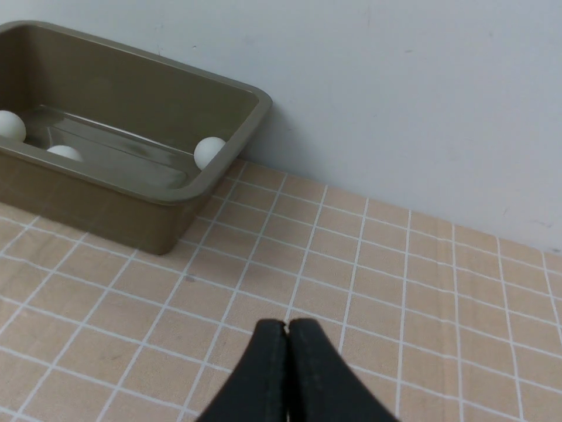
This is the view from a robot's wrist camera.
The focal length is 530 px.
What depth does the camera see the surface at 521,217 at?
57.6 centimetres
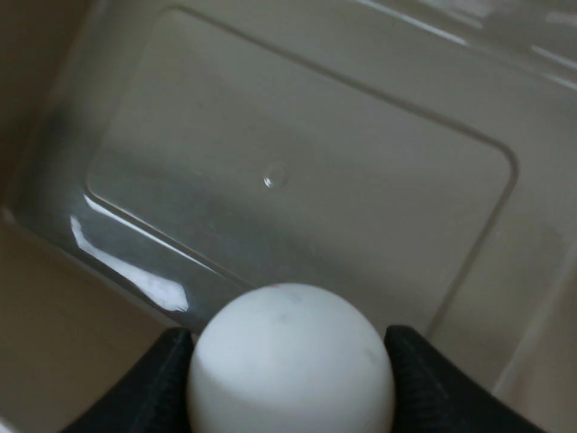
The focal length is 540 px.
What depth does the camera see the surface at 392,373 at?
10.1 centimetres
